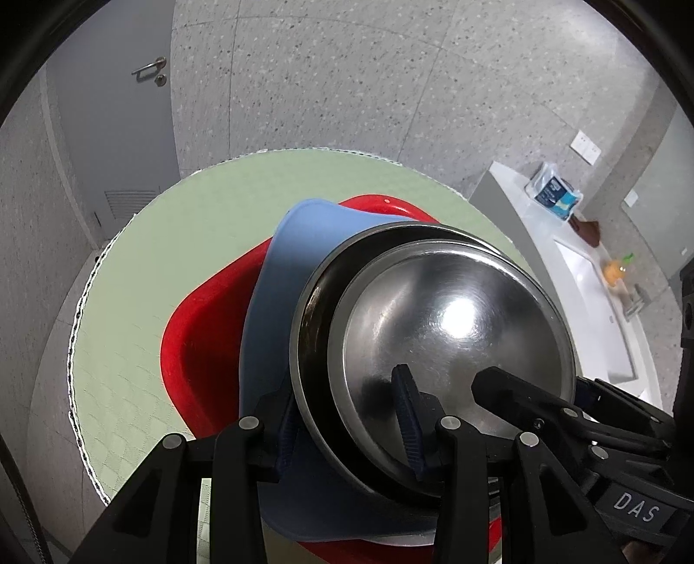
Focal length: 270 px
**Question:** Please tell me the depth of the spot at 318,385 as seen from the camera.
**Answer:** 101 mm

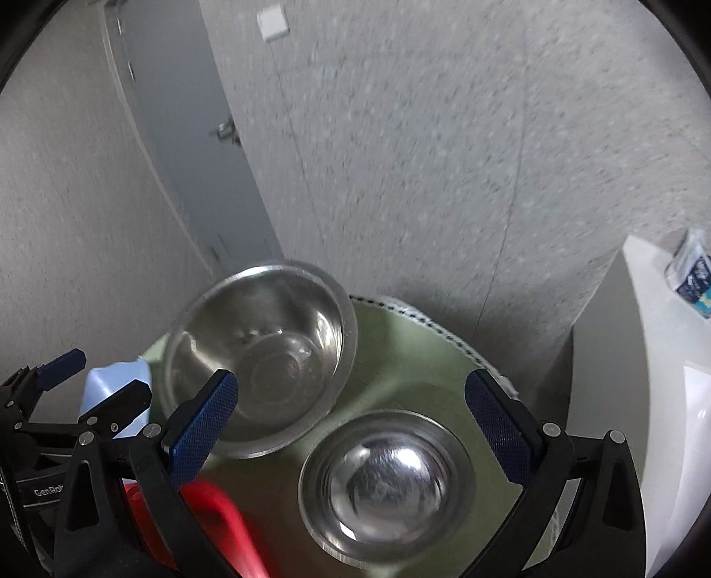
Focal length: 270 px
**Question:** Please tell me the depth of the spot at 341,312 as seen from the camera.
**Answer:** 223 mm

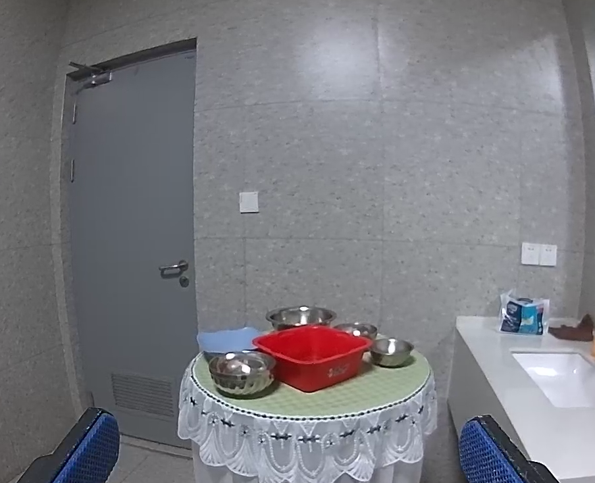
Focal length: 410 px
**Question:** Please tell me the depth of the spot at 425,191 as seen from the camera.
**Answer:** 1769 mm

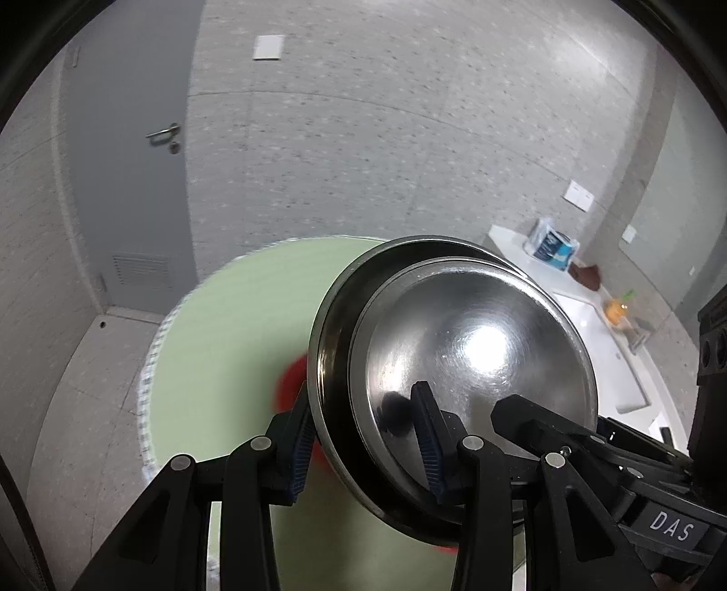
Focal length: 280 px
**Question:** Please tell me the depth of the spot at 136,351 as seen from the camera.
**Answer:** 1105 mm

